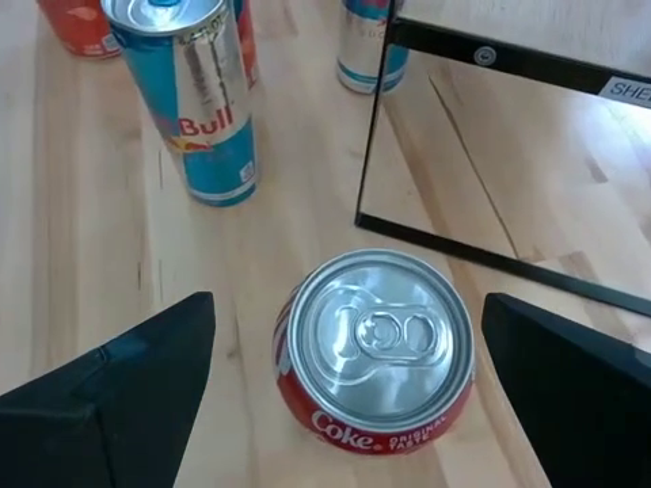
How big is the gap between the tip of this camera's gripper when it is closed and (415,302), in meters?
0.029

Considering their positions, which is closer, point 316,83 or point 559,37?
point 559,37

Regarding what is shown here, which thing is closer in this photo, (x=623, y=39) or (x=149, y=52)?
(x=623, y=39)

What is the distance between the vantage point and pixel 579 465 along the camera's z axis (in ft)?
0.249

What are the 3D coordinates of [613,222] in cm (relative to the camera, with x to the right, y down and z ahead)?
(18.8, -1.4, 28.6)

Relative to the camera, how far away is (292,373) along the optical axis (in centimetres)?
12.4

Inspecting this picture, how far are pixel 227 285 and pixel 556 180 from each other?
0.230 m

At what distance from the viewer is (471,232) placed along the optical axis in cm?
28.1

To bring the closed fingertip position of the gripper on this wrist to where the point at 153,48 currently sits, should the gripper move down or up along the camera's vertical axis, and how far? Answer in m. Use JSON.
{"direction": "up", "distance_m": 0.097}

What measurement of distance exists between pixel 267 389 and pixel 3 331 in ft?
0.510

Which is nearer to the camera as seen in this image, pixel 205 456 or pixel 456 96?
pixel 205 456

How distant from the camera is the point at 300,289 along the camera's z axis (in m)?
0.132

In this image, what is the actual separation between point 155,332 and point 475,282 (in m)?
0.222

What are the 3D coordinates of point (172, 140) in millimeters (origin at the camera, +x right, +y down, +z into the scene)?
(-80, -54, 228)

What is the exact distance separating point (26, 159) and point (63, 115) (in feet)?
0.139

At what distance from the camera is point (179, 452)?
0.085m

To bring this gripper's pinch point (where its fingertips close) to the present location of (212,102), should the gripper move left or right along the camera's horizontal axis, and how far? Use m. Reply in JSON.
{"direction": "left", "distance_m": 0.063}

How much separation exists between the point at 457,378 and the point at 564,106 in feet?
0.946

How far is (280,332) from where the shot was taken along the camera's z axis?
0.134 metres

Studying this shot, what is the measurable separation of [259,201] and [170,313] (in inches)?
7.99

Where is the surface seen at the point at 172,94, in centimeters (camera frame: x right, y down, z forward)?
(-6.9, -6.8, 19.6)

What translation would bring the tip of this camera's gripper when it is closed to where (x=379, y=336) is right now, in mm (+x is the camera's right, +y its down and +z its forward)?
(6, 9, 17)

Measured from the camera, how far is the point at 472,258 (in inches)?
10.69

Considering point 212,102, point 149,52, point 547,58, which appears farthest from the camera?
point 212,102

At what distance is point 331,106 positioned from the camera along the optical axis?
32.7cm

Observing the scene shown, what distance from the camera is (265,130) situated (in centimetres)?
31.5

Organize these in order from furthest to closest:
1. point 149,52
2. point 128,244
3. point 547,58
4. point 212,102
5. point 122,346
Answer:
point 128,244, point 212,102, point 149,52, point 547,58, point 122,346
